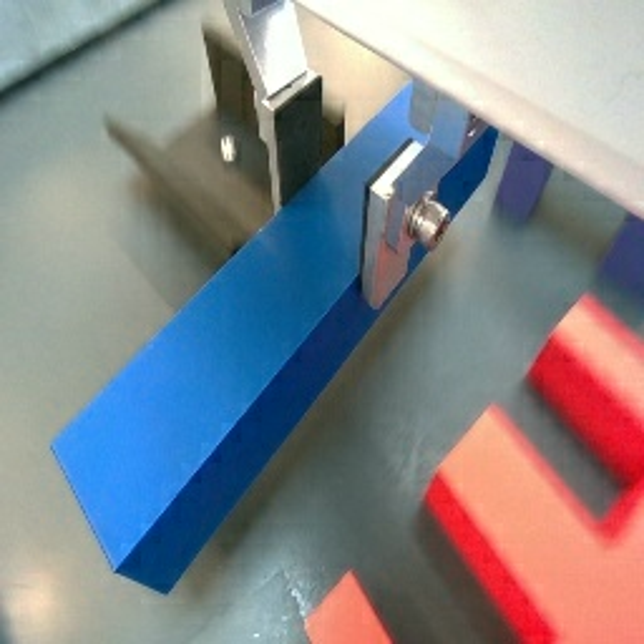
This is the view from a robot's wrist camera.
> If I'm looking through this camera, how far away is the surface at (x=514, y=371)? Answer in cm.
19.5 cm
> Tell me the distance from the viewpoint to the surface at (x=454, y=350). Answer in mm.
201 mm
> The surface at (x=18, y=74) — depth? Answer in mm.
318 mm
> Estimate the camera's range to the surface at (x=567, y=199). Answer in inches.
9.6 in
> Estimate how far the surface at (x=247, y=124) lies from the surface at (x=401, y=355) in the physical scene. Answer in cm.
16.4 cm
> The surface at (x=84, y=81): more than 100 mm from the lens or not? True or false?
true
